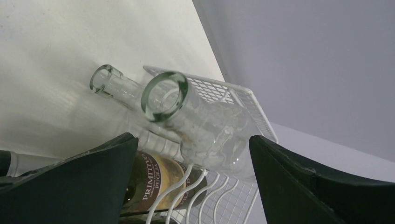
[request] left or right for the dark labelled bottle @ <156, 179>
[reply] left
